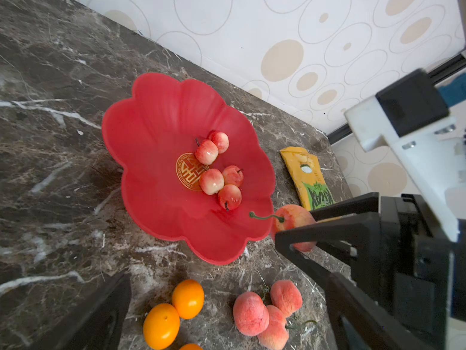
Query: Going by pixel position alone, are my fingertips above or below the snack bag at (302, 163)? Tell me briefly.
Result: In the image, the fingertips are below the snack bag at (302, 163).
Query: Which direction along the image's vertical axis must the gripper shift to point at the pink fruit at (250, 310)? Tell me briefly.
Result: Should be down.
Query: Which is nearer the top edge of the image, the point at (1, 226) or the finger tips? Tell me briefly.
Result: The point at (1, 226) is closer to the top edge than the finger tips.
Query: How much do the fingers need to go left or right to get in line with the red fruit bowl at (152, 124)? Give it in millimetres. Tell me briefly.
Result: Maybe 101 mm left.
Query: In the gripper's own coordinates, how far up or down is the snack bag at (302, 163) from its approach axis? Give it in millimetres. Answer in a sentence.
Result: Move the gripper 123 mm down.
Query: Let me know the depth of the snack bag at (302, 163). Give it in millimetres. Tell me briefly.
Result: About 498 mm from the camera.
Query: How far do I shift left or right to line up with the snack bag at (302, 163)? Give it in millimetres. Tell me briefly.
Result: 188 mm right, approximately.
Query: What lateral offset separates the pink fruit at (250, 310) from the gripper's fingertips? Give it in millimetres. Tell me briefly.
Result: Should be 28 mm right.
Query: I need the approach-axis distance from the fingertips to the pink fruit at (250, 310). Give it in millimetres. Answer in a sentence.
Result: I'd say 76 mm.
